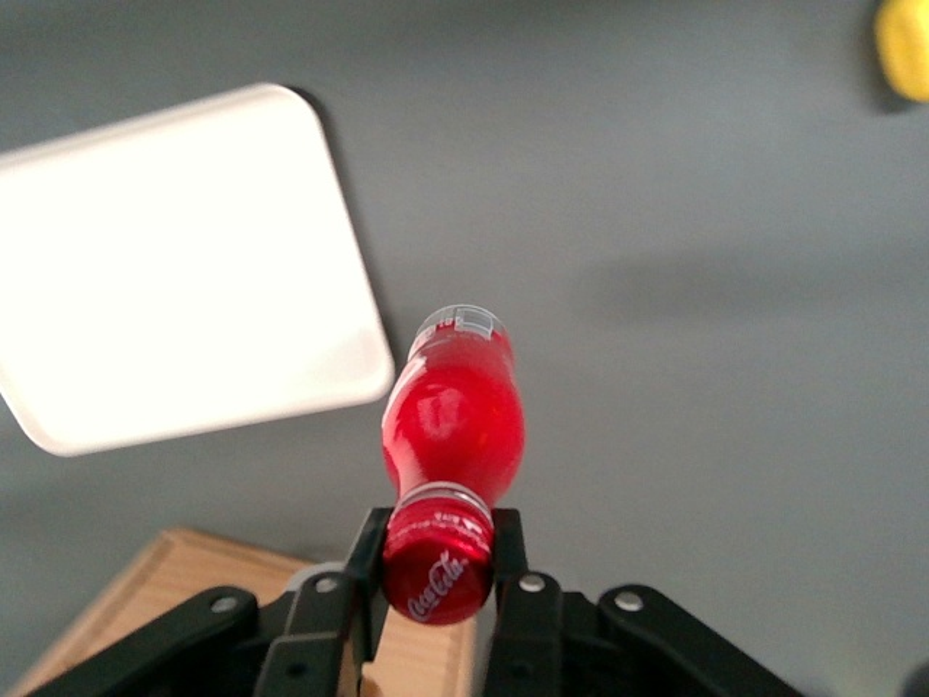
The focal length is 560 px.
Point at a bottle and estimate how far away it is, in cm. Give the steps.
Position in the image: (453, 431)
Edges: (386, 464), (518, 464)
Apparent size = 518 - 386 = 132 px
True size: about 4.2 cm
Depth = focal length * true size / apparent size = 560 * 4.2 / 132 = 17.8 cm
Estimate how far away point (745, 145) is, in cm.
41.7
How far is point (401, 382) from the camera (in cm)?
19.6
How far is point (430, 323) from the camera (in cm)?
27.6
